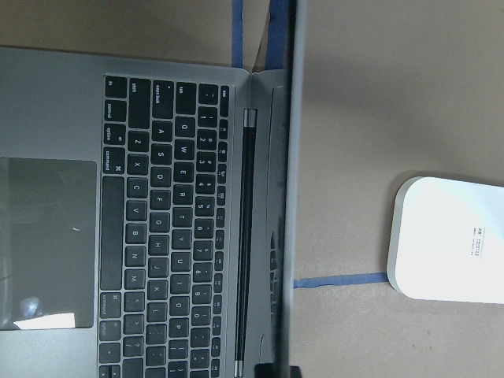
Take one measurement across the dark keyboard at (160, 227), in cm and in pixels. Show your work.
True size ≈ 10.5 cm
Endpoints: (101, 227), (226, 229)
Apparent size = √((226 − 101)² + (229 − 227)²) = 125 px
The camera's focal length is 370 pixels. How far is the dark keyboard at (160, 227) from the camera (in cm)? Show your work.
Depth = focal length × true size ÷ apparent size = 370 × 10.5 ÷ 125 = 31.1 cm
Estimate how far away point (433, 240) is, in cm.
36.5
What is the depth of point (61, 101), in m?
0.292
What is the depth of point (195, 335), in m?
0.324
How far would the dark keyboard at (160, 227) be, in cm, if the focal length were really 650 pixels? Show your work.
Depth = focal length × true size ÷ apparent size = 650 × 10.5 ÷ 125 = 54.6 cm
